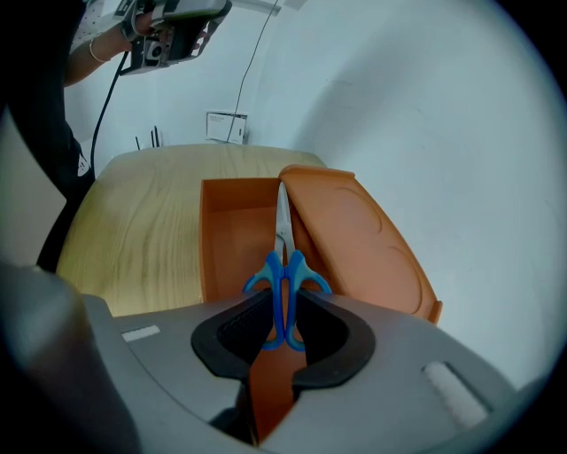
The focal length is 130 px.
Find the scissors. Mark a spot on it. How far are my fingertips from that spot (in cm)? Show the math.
Where the fingertips would meet: at (276, 286), depth ≈ 10.7 cm
Scissors: at (275, 271), depth ≈ 10.4 cm
Ahead = object depth - fingertip depth = 10.4 - 10.7 = -0.3 cm
Right of the fingertips ≈ -0.1 cm
Down from the fingertips ≈ -1.4 cm
Distance = √(ahead² + right² + down²) = √((-0.3)² + (-0.1)² + (-1.4)²) = 1.4 cm
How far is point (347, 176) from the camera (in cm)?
20.2
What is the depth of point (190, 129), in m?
0.72
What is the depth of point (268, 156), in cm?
31.4
